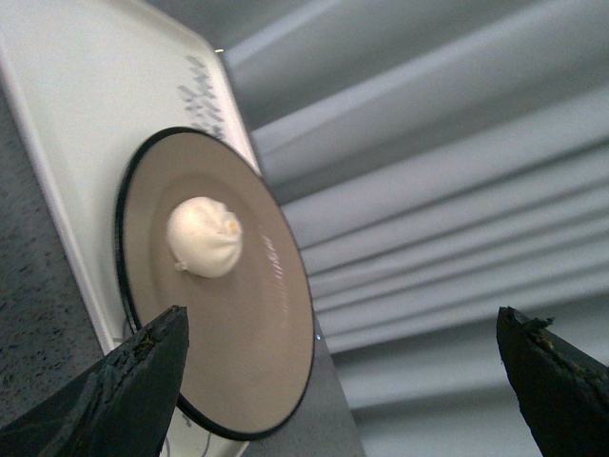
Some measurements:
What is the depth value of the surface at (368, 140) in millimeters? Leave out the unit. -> 479
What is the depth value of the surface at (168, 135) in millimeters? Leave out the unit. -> 254
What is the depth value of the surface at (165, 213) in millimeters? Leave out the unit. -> 251
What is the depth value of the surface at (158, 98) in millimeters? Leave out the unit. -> 358
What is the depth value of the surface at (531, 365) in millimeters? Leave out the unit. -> 86
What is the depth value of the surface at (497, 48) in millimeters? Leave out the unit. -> 399
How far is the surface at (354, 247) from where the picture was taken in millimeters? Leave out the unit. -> 486
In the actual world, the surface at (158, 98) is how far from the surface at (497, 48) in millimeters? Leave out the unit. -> 353
